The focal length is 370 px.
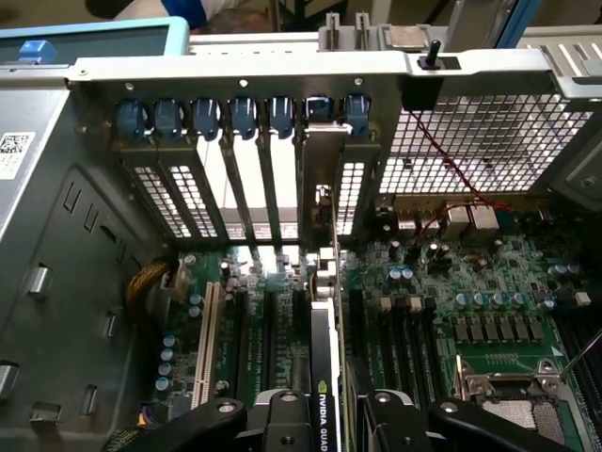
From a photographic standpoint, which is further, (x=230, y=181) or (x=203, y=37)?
(x=203, y=37)

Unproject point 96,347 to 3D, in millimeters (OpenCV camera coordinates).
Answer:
(-106, 61, 190)

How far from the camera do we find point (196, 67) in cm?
17.2

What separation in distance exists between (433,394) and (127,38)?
1.563ft

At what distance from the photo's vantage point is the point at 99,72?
0.171 metres

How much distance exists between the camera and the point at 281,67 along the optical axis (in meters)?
0.172

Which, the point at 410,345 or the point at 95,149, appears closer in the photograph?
the point at 95,149

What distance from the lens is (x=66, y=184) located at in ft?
0.552

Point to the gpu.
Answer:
(324, 366)

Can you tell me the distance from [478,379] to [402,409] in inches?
6.28

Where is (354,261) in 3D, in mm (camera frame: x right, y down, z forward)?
(42, 24, 287)

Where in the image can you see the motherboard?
[442,282]

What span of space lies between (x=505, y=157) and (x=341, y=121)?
0.390ft

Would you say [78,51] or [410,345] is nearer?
[410,345]

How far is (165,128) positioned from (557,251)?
297mm

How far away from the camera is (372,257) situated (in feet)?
0.947

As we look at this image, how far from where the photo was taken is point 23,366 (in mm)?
142

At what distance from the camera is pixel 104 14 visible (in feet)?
6.599

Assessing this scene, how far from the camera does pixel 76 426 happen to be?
0.569ft
